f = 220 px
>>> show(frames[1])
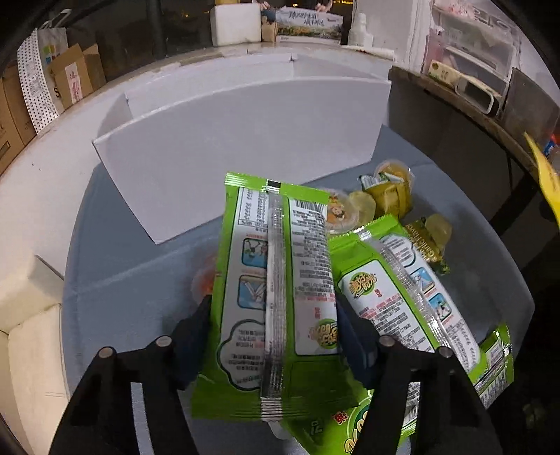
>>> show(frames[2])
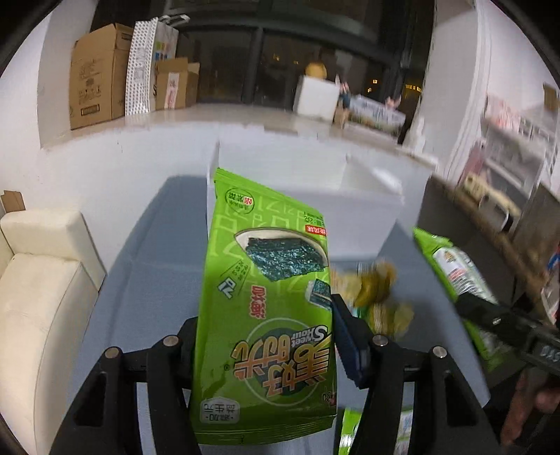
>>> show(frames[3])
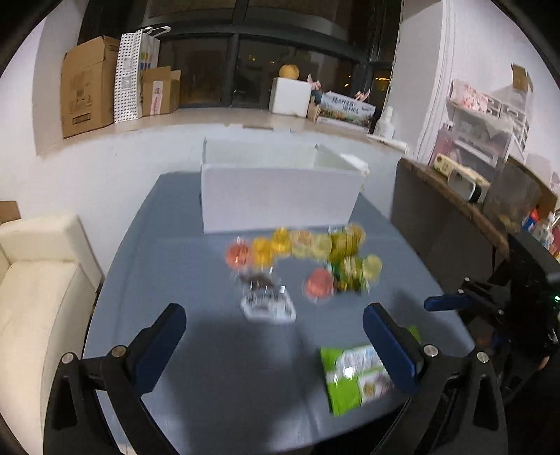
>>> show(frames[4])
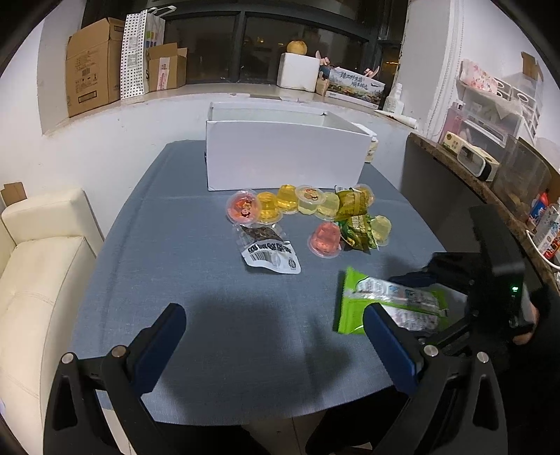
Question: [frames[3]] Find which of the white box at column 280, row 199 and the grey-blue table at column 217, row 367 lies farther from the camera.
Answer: white box

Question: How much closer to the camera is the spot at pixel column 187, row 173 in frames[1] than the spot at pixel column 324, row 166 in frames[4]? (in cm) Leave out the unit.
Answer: 20.5

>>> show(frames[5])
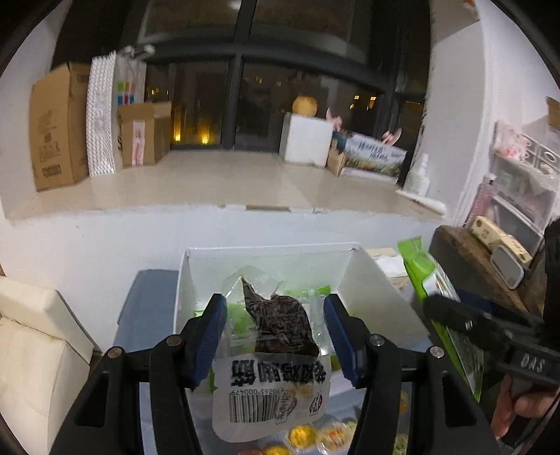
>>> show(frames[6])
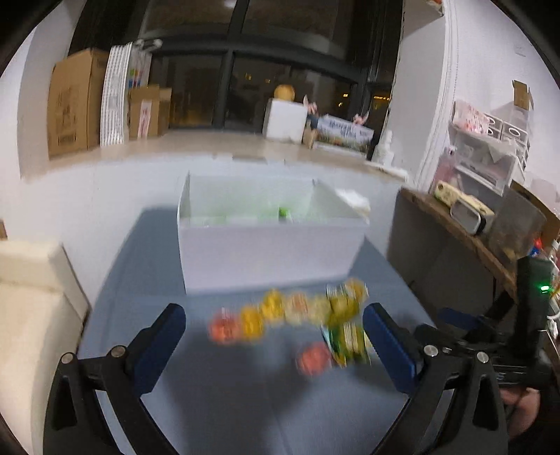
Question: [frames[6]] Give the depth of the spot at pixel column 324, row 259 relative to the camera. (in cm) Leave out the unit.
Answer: 33.9

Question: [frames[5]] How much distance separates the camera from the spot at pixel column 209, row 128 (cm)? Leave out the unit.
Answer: 77.7

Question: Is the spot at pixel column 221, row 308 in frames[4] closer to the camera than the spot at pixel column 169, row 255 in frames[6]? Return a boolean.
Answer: true

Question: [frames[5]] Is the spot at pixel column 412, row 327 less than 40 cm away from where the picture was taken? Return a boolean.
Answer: true

